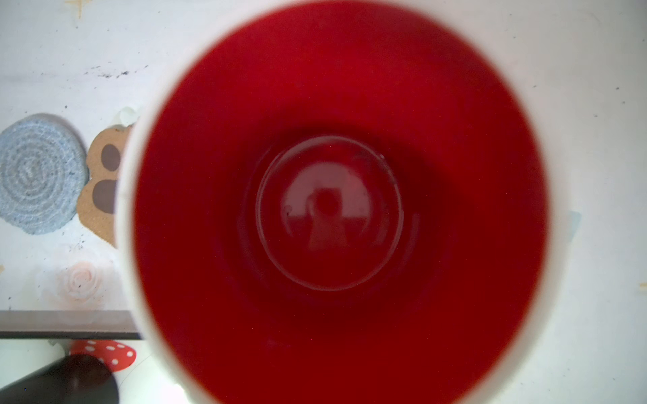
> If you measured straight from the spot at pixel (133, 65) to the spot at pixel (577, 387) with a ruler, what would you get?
Straight-line distance, the spot at pixel (133, 65) to the spot at pixel (577, 387): 494mm.
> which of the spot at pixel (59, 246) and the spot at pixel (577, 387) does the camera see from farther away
Of the pair the spot at pixel (59, 246) and the spot at pixel (577, 387), the one farther out is the spot at pixel (59, 246).
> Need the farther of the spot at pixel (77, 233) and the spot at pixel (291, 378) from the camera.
Of the two, the spot at pixel (77, 233) and the spot at pixel (291, 378), the farther is the spot at pixel (77, 233).
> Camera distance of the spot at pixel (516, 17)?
The picture puts the spot at pixel (516, 17) at a depth of 205mm.
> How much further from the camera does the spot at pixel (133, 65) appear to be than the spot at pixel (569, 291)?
Subtracting the depth of the spot at pixel (569, 291) from that of the spot at pixel (133, 65) gives 33mm.
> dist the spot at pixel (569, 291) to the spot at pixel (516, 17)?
The estimated distance from the spot at pixel (516, 17) to the spot at pixel (569, 291) is 232mm.
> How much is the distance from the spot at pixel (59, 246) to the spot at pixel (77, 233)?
Between the spot at pixel (59, 246) and the spot at pixel (77, 233), the distance is 22mm.
